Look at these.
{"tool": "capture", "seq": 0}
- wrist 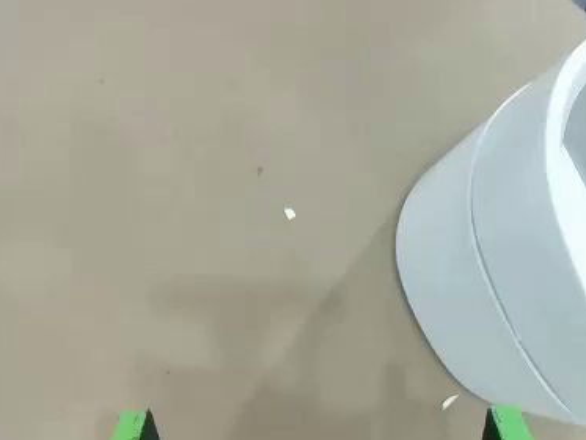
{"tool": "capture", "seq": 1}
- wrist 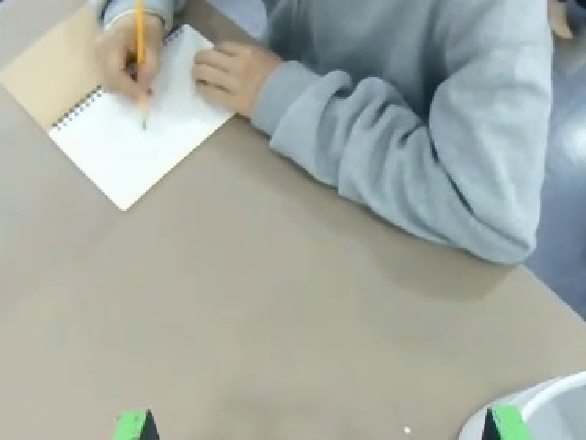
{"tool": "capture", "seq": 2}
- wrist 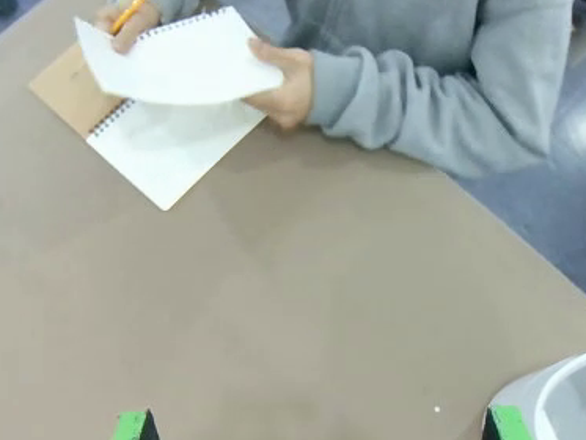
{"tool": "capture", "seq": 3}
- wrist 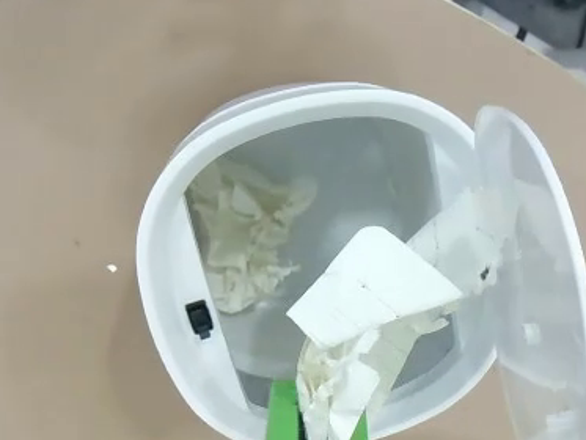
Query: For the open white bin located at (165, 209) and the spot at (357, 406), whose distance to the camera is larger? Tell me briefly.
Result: The more distant is the open white bin located at (165, 209).
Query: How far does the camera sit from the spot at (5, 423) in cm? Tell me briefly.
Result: 33.8 centimetres from the camera.
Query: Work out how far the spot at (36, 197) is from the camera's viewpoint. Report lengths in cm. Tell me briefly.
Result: It's 30.5 centimetres away.
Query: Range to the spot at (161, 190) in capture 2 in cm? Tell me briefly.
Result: I'd say 61.8 centimetres.
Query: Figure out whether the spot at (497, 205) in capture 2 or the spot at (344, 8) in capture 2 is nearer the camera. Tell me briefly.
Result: The spot at (344, 8) in capture 2 is nearer.
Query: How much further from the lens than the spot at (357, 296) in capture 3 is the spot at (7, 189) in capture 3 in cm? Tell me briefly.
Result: Just about 16.5 centimetres.
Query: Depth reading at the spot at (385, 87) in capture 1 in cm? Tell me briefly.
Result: Its depth is about 56.7 centimetres.
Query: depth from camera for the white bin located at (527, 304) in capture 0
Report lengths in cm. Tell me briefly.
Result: Depth: 14.6 centimetres.
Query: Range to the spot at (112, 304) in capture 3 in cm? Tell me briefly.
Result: Approximately 32.5 centimetres.
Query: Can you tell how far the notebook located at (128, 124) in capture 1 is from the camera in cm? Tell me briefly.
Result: Roughly 61.0 centimetres from the viewpoint.
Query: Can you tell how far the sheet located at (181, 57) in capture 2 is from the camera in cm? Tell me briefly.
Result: 57.8 centimetres from the camera.
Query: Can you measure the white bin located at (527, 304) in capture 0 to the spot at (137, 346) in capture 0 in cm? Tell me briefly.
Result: Close to 16.3 centimetres.
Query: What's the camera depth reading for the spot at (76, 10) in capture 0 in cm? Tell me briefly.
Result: Somewhere near 26.5 centimetres.
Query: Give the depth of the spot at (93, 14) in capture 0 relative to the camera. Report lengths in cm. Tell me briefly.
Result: Roughly 26.5 centimetres.
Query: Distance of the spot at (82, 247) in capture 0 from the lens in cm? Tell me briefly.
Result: I'd say 24.3 centimetres.
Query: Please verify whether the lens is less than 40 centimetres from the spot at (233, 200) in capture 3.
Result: yep
